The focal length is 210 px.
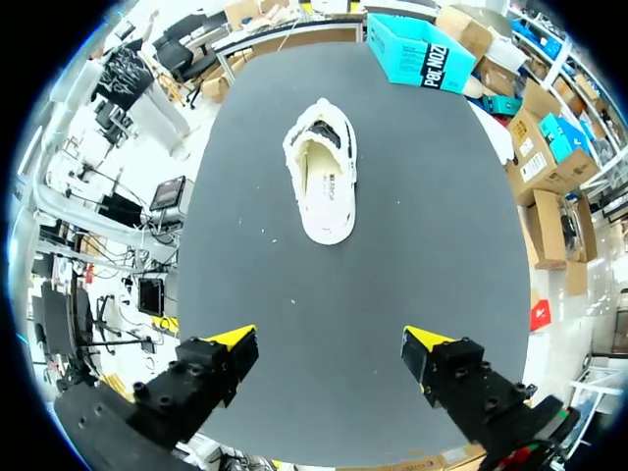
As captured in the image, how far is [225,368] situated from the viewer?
66mm

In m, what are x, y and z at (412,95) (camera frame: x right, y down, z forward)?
(0.208, -0.379, 0.365)

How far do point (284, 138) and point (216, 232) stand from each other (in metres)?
0.223

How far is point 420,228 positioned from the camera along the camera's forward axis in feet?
0.974

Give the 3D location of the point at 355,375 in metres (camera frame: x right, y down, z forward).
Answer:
(0.042, 0.182, 0.260)

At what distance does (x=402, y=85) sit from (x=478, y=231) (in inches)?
15.93

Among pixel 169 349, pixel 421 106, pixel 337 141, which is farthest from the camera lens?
pixel 169 349

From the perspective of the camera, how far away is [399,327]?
26.9 centimetres

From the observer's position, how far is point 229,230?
330 millimetres

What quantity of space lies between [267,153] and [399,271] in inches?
12.61

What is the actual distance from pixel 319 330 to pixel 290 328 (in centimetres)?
4.2

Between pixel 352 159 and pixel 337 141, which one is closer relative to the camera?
pixel 337 141

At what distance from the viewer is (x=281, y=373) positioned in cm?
27.0

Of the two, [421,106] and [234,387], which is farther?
[421,106]

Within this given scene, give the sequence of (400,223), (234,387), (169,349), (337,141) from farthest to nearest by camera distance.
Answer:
(169,349), (400,223), (337,141), (234,387)

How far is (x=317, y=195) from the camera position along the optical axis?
11.72 inches

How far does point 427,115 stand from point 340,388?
1.818 ft

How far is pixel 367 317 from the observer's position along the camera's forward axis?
27.8 cm

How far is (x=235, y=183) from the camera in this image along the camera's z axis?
35.1 cm

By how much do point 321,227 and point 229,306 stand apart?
0.644 feet

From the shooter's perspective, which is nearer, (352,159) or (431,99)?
(352,159)

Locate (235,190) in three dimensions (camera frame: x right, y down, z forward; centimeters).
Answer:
(-17.2, -11.2, 34.7)

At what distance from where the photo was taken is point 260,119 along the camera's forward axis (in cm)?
38.6
